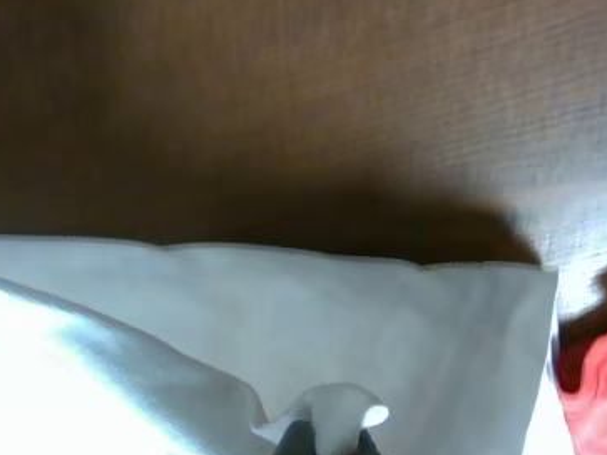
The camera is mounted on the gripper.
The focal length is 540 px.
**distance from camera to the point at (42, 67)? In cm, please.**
19

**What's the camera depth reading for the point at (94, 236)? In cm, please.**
21

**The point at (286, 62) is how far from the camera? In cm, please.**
18

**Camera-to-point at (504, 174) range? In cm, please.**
19

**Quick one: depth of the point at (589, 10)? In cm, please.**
17

